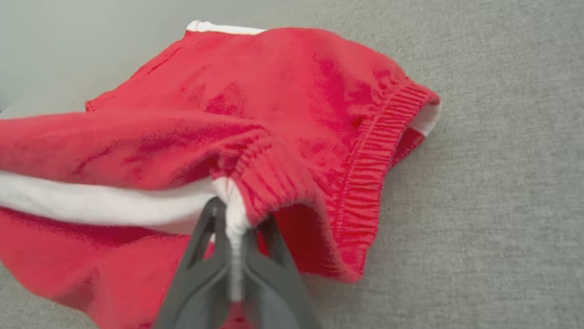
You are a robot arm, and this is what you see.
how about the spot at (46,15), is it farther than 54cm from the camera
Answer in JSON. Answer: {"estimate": true}
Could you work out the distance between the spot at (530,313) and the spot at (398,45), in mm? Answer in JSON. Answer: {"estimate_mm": 180}
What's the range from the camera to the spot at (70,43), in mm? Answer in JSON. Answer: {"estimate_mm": 876}
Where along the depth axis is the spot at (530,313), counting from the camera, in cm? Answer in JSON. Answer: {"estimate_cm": 15.0}
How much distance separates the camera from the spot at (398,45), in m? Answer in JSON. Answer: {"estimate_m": 0.277}
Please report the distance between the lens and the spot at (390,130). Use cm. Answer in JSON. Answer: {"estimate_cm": 17.6}
